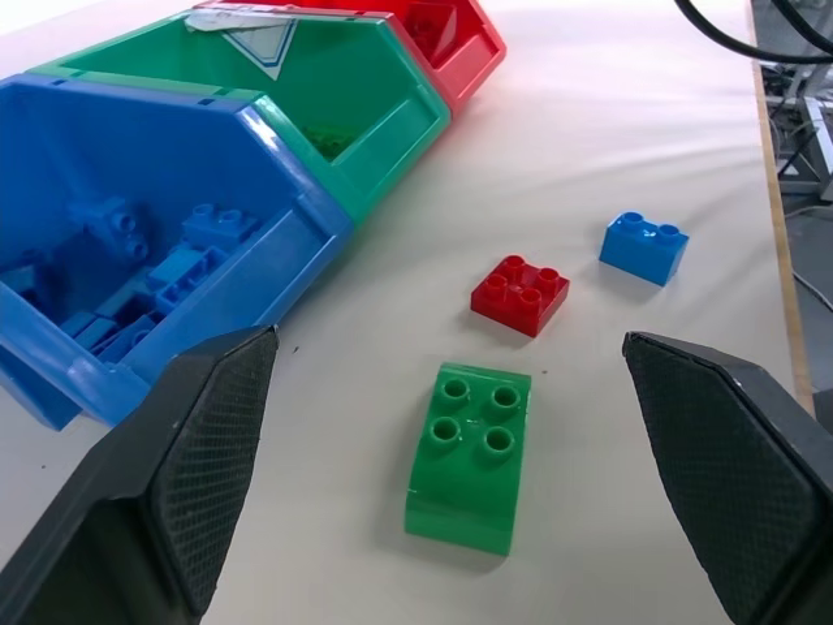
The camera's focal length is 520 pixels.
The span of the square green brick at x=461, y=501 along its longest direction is 0.057 meters.
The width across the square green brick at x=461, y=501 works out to 0.032 meters.
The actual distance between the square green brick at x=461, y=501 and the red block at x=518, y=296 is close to 0.094 meters.
